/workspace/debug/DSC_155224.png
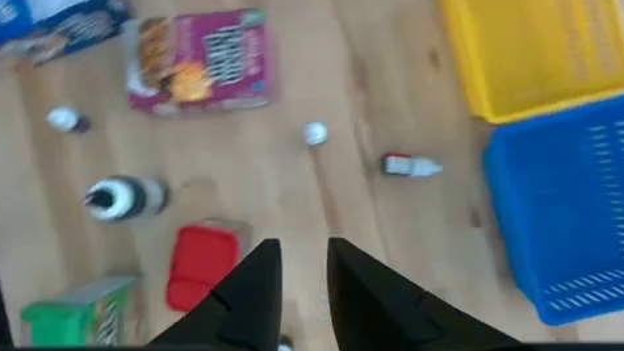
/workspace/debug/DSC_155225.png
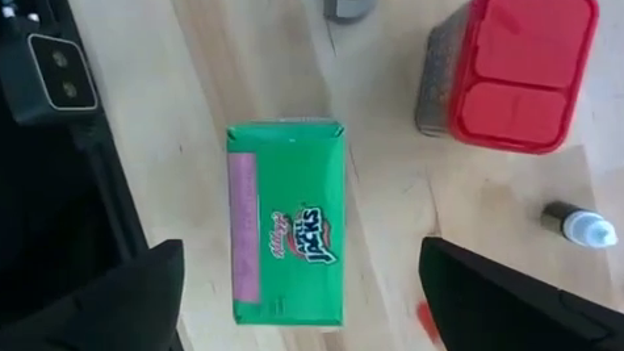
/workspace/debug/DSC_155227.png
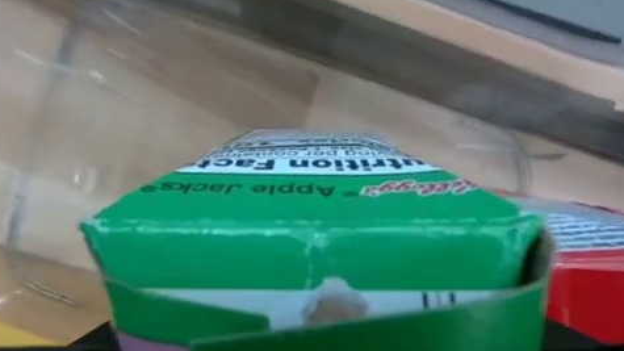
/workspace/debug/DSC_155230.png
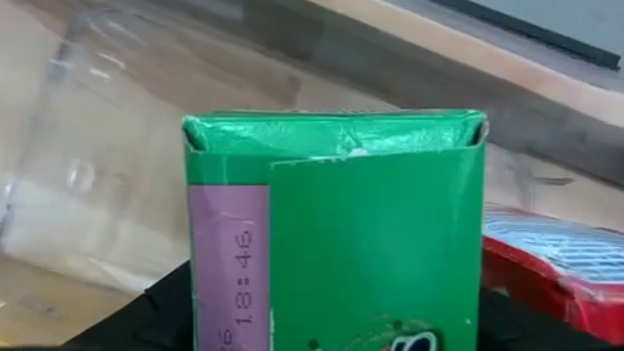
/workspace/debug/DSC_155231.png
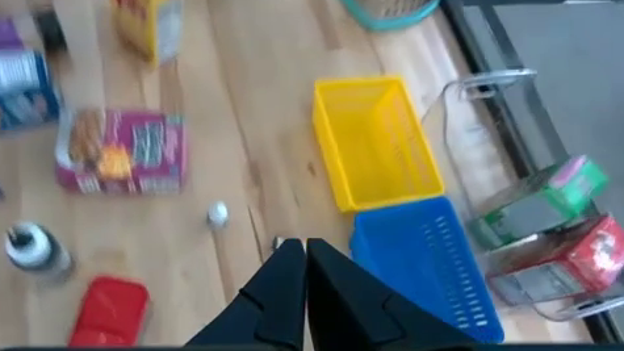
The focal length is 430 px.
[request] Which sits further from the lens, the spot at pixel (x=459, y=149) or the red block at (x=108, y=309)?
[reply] The spot at pixel (x=459, y=149) is more distant.
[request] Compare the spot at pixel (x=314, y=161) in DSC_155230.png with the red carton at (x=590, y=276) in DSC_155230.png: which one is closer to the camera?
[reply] The spot at pixel (x=314, y=161) in DSC_155230.png.
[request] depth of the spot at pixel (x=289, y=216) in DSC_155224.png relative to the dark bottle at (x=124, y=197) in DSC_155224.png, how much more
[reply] It's 94 millimetres farther away.
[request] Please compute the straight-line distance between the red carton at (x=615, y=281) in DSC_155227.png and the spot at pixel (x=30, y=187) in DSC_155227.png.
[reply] That's roughly 216 millimetres.
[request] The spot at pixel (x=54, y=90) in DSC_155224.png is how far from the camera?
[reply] The spot at pixel (x=54, y=90) in DSC_155224.png sits about 384 millimetres away.
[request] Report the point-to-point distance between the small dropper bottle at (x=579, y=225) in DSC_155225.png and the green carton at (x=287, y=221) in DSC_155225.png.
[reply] That's roughly 172 millimetres.
